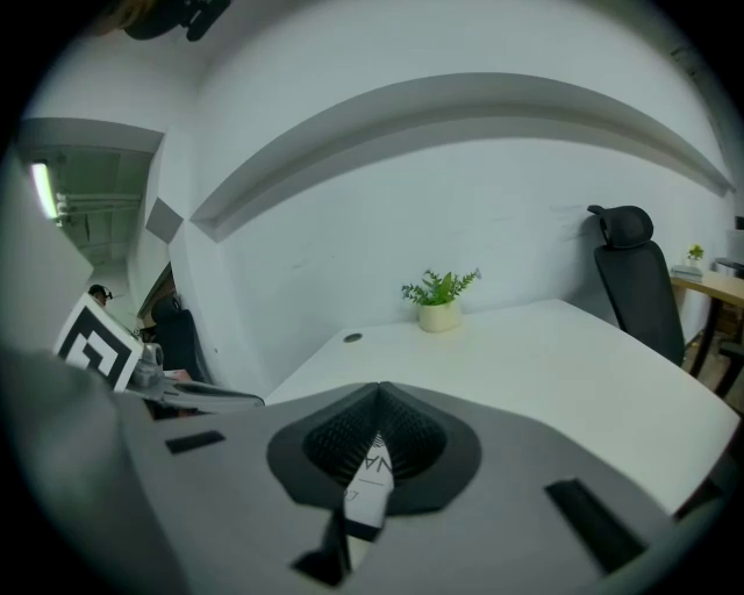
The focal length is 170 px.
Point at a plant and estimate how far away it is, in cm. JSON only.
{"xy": [440, 289], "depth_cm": 49.1}
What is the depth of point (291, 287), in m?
0.73
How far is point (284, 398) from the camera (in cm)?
32.0
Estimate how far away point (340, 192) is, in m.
0.58
